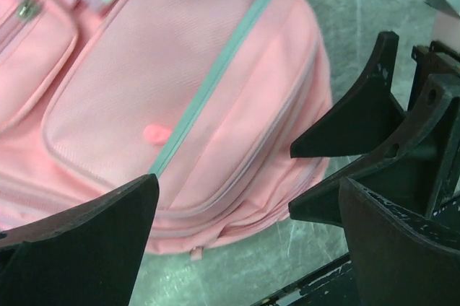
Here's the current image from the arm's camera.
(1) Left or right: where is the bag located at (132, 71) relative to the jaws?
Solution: left
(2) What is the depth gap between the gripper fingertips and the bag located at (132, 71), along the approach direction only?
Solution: 0.109 m
